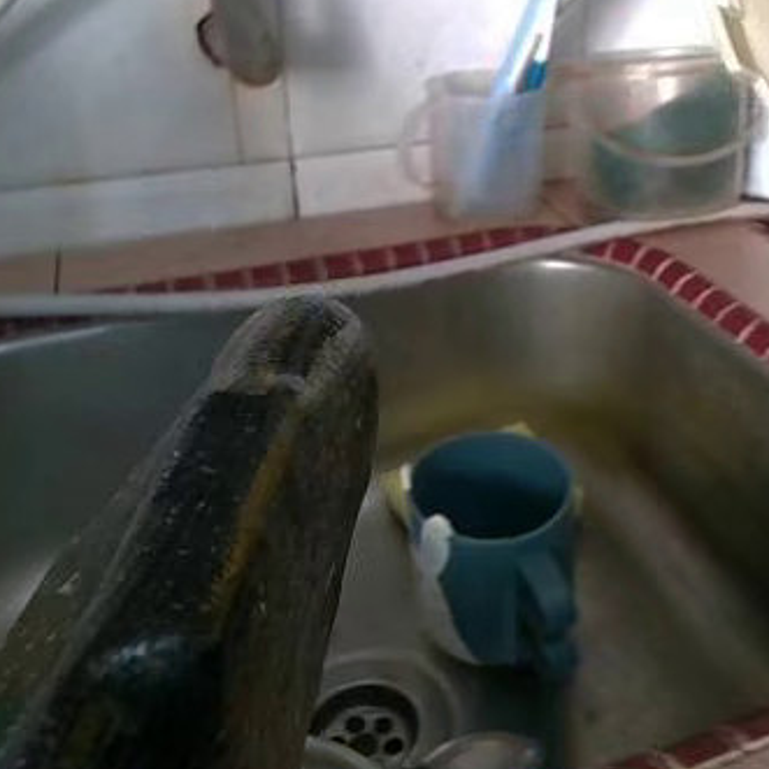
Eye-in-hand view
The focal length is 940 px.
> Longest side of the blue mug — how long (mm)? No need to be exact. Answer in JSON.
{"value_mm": 108}
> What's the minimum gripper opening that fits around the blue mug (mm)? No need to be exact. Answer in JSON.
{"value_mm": 71}
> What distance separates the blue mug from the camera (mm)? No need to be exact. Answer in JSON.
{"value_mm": 466}
